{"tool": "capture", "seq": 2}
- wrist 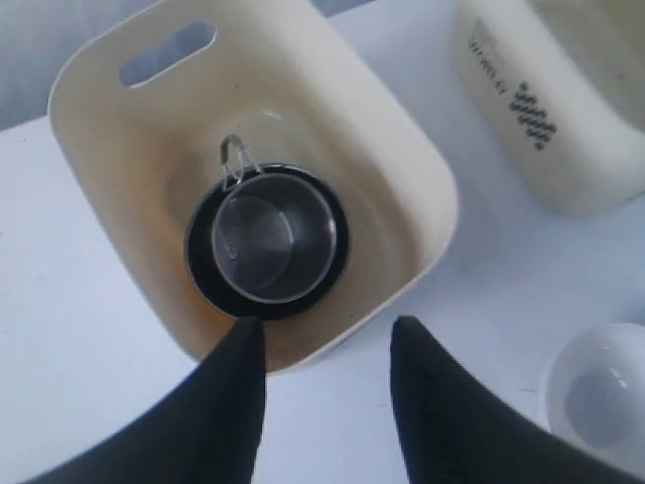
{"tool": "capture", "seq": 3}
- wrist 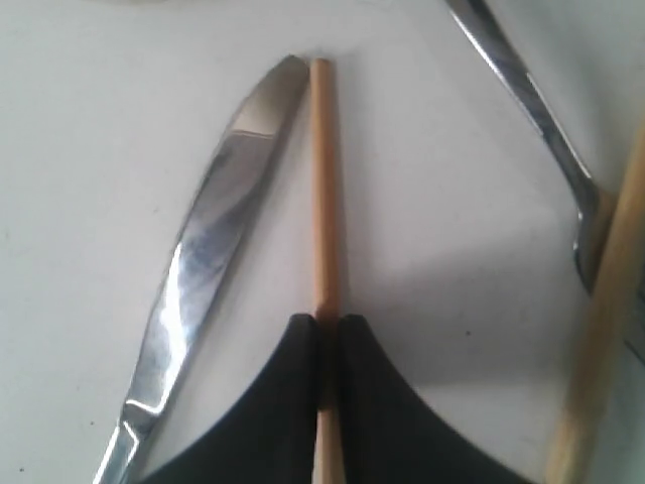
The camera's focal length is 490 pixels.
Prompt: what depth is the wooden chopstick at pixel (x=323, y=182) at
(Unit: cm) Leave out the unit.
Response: 12.4

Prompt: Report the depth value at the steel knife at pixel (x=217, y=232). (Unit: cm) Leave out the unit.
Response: 13.0

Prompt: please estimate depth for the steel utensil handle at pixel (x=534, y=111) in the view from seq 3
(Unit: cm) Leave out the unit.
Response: 11.6

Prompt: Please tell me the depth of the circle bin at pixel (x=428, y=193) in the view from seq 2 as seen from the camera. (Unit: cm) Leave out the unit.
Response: 31.8

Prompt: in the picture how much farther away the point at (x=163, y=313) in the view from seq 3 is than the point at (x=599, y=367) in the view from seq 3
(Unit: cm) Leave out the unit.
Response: 2.2

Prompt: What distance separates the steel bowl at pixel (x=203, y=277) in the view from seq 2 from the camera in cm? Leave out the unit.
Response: 37.7

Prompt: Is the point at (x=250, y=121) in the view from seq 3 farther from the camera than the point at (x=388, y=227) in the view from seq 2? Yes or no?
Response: No.

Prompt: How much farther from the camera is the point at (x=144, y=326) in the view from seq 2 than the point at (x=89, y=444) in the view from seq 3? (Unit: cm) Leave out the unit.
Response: 27.3

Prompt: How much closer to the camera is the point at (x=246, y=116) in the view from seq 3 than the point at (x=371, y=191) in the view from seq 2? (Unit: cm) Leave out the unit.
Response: 29.0

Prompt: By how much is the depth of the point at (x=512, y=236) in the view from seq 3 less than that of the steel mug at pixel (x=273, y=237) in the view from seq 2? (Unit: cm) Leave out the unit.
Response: 30.7

